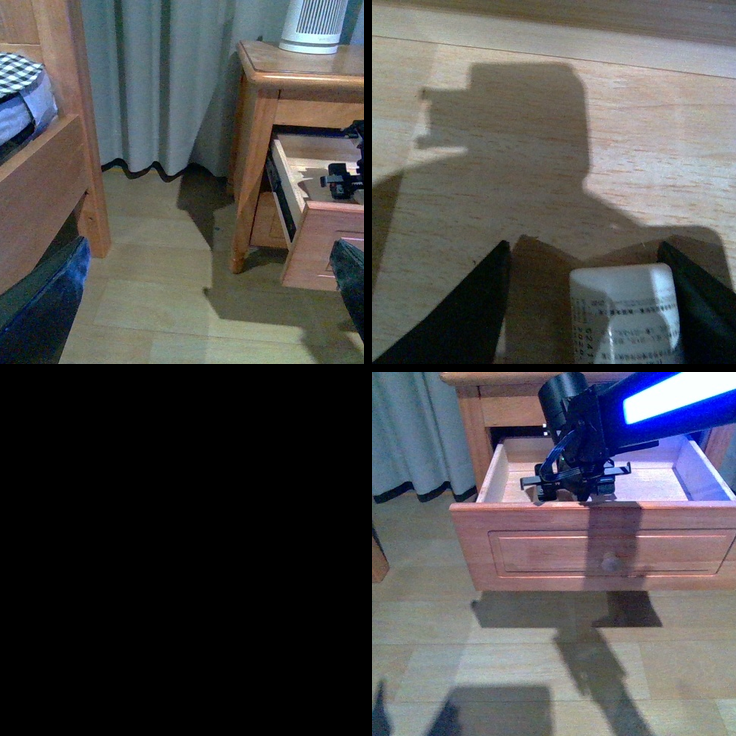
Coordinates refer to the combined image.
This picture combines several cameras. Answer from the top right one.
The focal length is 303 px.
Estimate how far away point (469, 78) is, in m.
0.121
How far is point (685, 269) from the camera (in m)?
0.086
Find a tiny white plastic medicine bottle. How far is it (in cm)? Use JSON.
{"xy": [625, 307], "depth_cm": 7.7}
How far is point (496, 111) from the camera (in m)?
0.118
